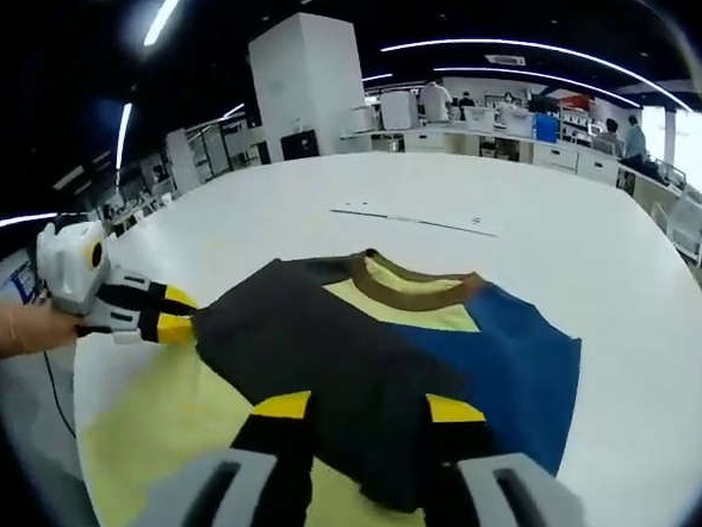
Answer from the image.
Next: point 365,172 or point 172,161, which is closer to the camera? -> point 365,172
quick q: point 328,377 under 20 centimetres from the cam? -> yep
Check whether point 308,81 lies at a greater depth than point 548,273. -> yep
Depth estimate for point 485,322, please. Answer in cm. No need to be exact. Spell it out. -> eighteen centimetres
I'm wondering how far point 485,322 is from point 328,377. Answer in cm. No need to be exact. Spell it out. -> thirteen centimetres
